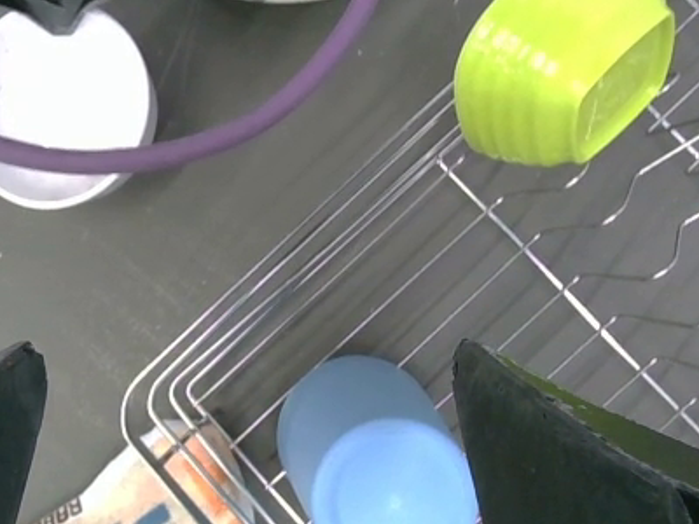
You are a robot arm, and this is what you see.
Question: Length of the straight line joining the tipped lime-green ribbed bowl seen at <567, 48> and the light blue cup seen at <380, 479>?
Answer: About 183 mm

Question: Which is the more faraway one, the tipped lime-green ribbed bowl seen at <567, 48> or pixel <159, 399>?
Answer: Pixel <159, 399>

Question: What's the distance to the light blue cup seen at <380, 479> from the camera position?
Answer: About 251 mm

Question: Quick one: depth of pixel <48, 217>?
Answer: About 399 mm

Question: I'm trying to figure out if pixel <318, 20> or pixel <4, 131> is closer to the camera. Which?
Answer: Pixel <4, 131>

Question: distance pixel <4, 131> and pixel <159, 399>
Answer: About 177 mm

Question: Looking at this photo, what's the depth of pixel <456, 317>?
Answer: About 412 mm

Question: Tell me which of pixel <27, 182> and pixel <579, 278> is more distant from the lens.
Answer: Pixel <579, 278>

